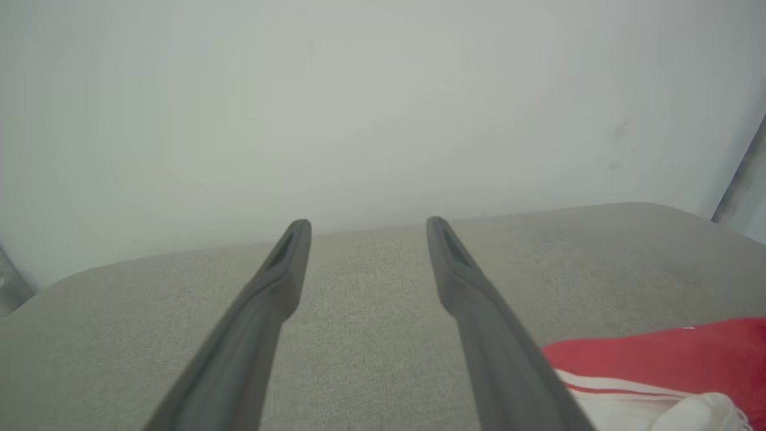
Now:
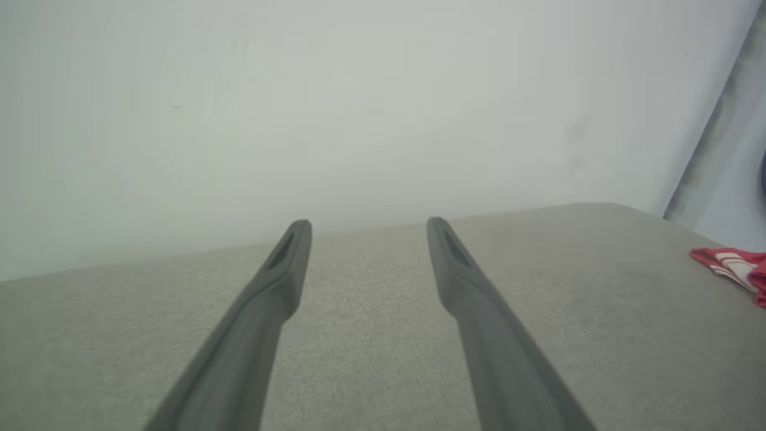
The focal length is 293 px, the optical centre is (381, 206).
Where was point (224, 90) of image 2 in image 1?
[296, 101]
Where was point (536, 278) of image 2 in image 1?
[576, 269]
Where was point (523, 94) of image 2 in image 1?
[566, 97]
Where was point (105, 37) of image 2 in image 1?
[202, 58]
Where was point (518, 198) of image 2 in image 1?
[559, 197]
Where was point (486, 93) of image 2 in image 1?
[530, 96]
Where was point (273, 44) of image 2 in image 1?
[338, 60]
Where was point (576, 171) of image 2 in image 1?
[620, 171]
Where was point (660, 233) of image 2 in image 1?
[701, 232]
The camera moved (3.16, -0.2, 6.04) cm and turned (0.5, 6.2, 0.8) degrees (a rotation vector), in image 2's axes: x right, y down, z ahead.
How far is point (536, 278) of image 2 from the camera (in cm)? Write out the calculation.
Match in image 1: (576, 269)
Lens distortion: small
With the camera's turn undone = (576, 269) rotated by (-0.5, -6.2, -0.8) degrees = (534, 265)
Disparity in y = 265 − 278 = -13 px
Pixels from centre = 265 − 206 = 59 px
Depth = (focal length × move down − pixels from centre × move ahead) ÷ disparity = (293 × (-0.2) − 59 × 6.04) ÷ (-13) = (-58.6 − 356.36) ÷ (-13) = -414.96 ÷ (-13) = 31.9 cm
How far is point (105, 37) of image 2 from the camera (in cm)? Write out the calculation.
Match in image 1: (202, 58)
Lens distortion: too large to triangulate
Depth ≈ 38.5 cm
